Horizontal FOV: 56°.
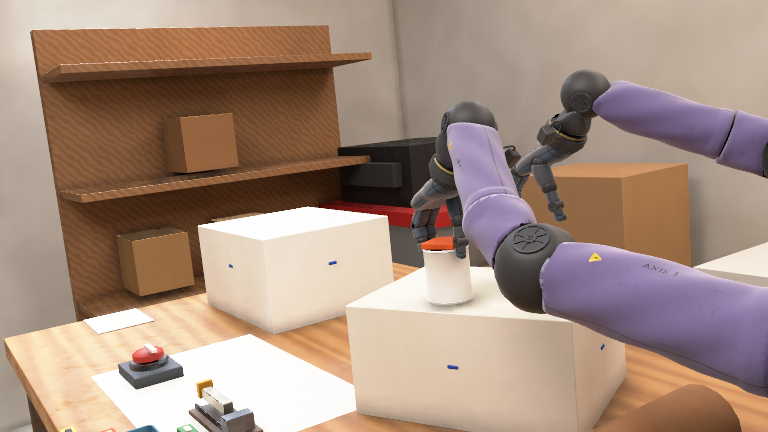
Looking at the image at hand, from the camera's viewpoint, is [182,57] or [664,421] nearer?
[664,421]

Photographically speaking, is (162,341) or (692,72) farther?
(692,72)

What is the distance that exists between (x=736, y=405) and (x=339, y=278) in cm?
91.6

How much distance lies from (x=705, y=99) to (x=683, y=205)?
0.40m

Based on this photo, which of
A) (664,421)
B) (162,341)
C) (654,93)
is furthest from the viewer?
(162,341)

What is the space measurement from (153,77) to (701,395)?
103.58 inches

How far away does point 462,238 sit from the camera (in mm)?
1038

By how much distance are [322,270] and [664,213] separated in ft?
4.61

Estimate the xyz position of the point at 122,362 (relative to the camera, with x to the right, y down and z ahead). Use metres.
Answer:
(-0.559, 0.313, 1.534)

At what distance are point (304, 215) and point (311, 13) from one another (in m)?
2.18

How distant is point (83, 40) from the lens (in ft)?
9.28

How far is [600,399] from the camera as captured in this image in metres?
1.06

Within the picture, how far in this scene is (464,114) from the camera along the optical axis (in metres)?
0.93

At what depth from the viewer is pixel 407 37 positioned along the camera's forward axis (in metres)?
4.04

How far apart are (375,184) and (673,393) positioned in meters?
2.28

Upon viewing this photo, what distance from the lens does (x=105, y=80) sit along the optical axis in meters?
2.88

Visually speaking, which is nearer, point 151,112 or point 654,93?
point 654,93

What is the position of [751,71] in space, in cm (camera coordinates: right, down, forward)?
(126.6, -49.8, 247.3)

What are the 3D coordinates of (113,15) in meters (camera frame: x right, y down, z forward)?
(-1.230, -0.912, 3.265)

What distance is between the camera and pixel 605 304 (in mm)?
642

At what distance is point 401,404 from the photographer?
3.624ft

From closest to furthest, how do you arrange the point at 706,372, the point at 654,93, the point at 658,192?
the point at 706,372 → the point at 654,93 → the point at 658,192

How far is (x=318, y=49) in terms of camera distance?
3.41 meters
